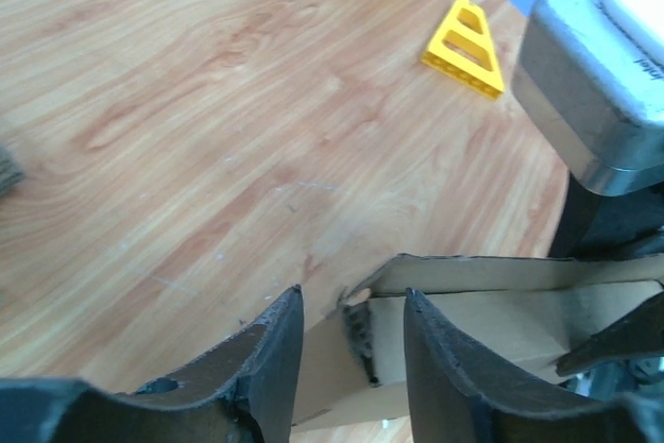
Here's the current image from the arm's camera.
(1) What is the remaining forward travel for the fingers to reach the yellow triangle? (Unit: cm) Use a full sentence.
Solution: Only counting the approach direction, the yellow triangle is forward of the fingertip plane by 40.9 centimetres.
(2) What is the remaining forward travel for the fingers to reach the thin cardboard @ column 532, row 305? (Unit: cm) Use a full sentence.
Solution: Only counting the approach direction, the thin cardboard @ column 532, row 305 is forward of the fingertip plane by 2.5 centimetres.
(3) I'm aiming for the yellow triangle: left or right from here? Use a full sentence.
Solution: In this image, the yellow triangle sits on the gripper's right.
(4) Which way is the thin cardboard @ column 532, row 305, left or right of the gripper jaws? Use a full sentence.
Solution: Relative to my fingers, the thin cardboard @ column 532, row 305 is on my right.
